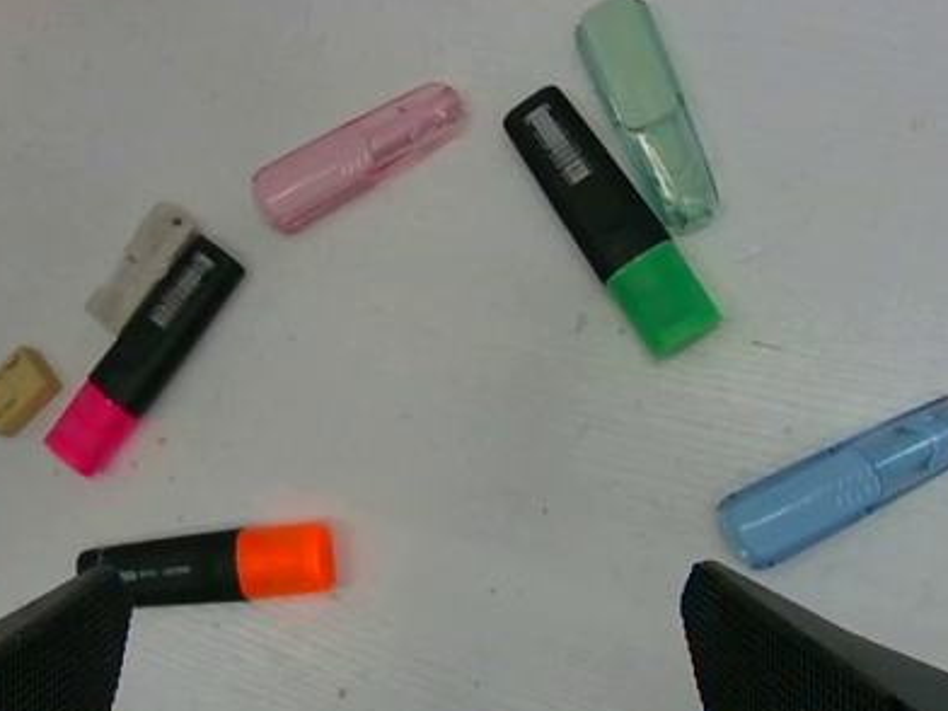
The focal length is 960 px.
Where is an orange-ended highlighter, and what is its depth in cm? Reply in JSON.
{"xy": [245, 564], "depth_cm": 34.9}
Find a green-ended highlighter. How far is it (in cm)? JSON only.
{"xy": [627, 245], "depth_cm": 32.0}
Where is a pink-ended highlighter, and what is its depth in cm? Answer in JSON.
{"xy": [332, 170], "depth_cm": 35.7}
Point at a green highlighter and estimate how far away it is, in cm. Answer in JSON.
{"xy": [622, 49], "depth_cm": 32.8}
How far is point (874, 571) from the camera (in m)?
0.307
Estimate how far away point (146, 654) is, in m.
0.376
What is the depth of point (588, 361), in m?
0.337
